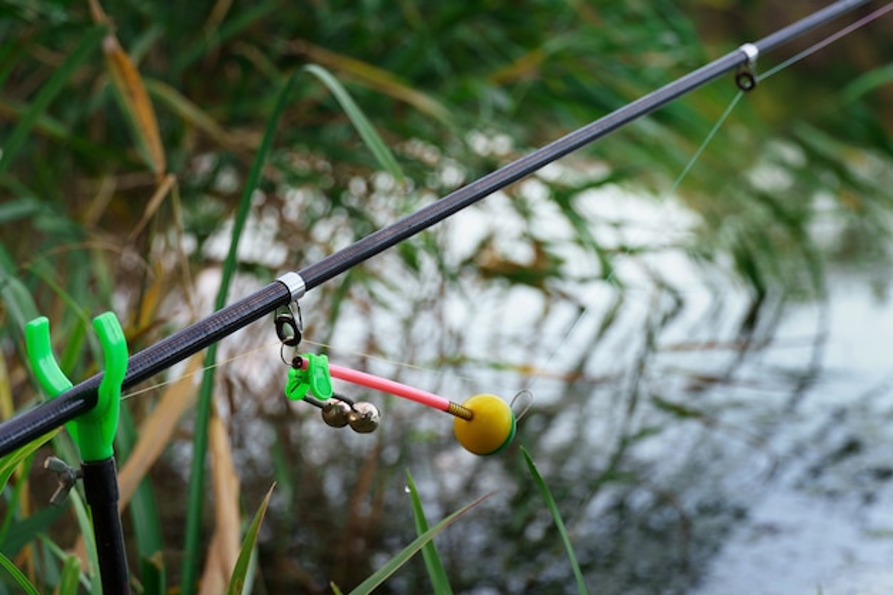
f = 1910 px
Query: Camera-to-yellow plastic ball range?
Result: 0.929 meters.
Query: In the real world, how wide is the yellow plastic ball?
Result: 0.030 meters.
